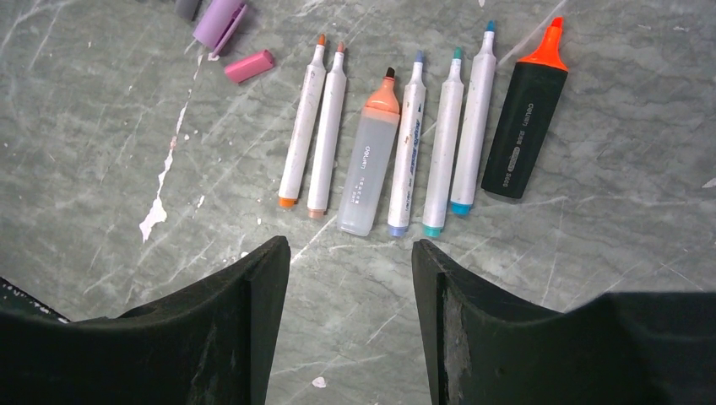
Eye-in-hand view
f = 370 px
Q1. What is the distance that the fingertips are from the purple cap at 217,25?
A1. 6.8 inches.

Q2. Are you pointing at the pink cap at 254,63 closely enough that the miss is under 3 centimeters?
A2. Nope.

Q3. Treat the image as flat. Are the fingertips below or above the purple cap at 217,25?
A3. Below.

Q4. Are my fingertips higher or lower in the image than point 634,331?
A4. Higher.

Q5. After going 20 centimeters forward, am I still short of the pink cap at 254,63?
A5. Nope.

